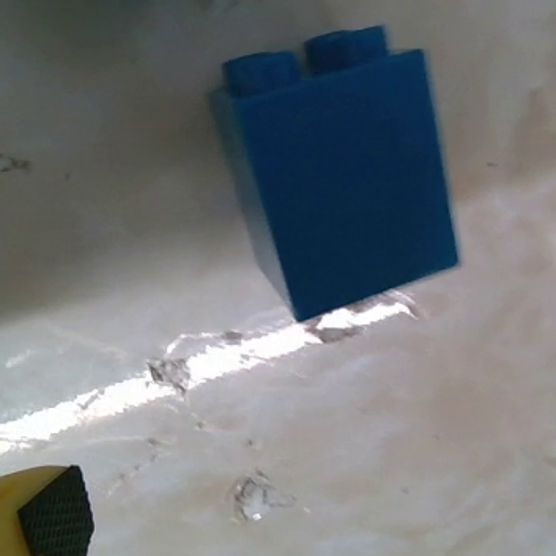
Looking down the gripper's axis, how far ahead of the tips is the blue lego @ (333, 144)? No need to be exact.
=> 3 centimetres
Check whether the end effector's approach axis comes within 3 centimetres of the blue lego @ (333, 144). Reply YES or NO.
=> NO
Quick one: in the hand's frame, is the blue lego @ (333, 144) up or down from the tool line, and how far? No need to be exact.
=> 5 centimetres up
